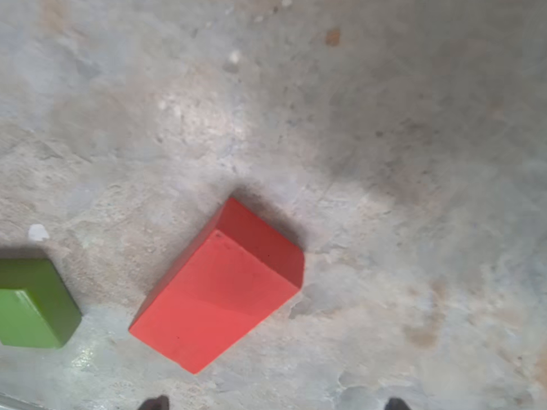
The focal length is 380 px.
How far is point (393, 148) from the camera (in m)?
0.100
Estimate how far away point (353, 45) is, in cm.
8.9
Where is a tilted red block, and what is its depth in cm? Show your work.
Position in the image: (216, 292)
Edge pixels: (177, 259), (257, 325)
Size in the image = √((257 - 177)² + (325 - 259)²) = 104 px
Actual size ≈ 3.2 cm
Depth = focal length × actual size / size in the image = 380 × 3.2 / 104 = 11.7 cm
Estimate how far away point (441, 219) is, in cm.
10.8
